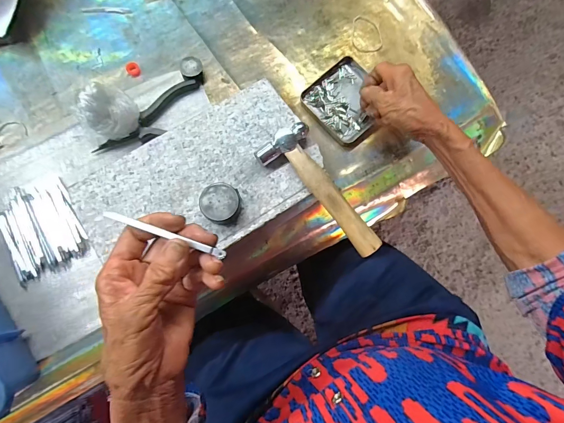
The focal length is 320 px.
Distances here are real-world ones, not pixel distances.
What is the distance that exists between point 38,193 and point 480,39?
1.40m

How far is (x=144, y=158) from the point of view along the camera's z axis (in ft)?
1.10

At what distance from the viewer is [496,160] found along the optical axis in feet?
3.31

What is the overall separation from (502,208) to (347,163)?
17.9 centimetres

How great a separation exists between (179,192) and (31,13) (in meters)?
0.40

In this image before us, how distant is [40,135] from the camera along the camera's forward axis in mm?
418

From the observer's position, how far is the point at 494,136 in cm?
44.2

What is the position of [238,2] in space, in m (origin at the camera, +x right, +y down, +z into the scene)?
(-0.064, -0.309, 0.475)

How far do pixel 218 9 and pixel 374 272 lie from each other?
440mm

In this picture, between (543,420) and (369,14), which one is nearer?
(543,420)

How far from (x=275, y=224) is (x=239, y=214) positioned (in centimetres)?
8.3

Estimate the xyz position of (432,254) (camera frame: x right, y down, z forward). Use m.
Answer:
(0.440, 0.125, 0.942)

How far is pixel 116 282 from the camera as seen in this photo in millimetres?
215

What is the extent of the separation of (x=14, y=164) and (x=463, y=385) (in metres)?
0.54

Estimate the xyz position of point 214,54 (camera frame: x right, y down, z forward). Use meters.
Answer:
(-0.095, -0.221, 0.452)

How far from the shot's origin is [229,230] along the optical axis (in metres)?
0.32

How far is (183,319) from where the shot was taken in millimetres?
234

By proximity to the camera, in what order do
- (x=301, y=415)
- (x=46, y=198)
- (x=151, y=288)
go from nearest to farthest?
(x=151, y=288), (x=301, y=415), (x=46, y=198)

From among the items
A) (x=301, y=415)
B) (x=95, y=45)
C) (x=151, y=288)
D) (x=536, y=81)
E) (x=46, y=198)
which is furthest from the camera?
(x=536, y=81)

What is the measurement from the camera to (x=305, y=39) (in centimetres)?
46.3

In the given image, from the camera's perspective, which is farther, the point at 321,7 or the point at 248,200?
the point at 321,7

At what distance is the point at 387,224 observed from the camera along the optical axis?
0.95 metres

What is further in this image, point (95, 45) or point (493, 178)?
point (95, 45)
